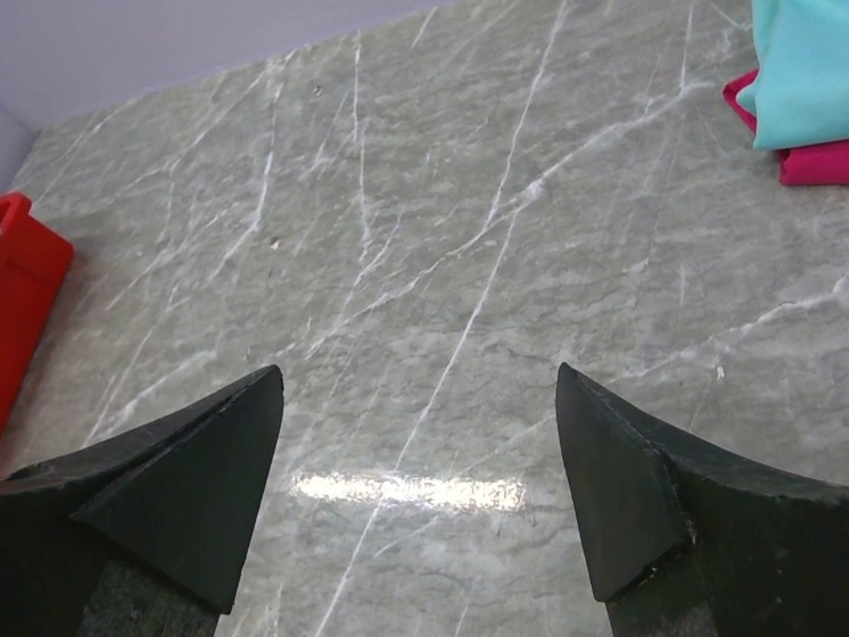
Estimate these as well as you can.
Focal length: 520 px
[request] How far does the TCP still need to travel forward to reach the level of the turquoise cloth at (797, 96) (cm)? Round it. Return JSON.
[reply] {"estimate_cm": 21}
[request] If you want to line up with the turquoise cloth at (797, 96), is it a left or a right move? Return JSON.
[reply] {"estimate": "right"}
